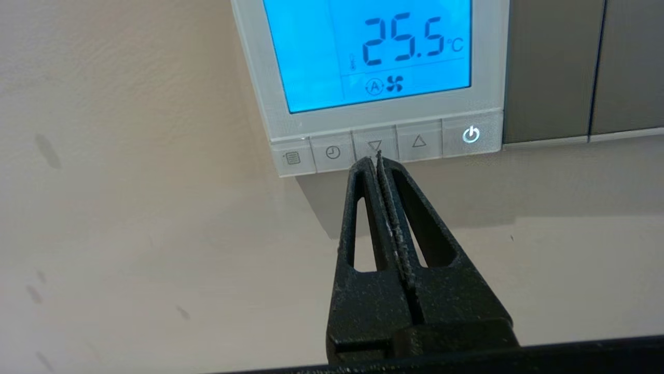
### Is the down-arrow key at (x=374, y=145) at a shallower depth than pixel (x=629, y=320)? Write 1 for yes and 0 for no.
1

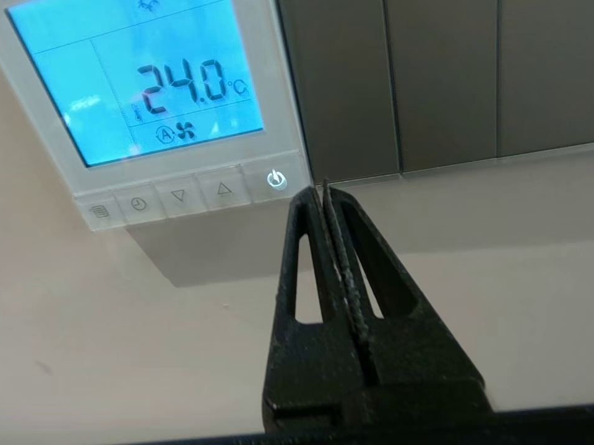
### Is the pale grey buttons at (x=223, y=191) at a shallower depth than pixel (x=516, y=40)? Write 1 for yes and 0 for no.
0

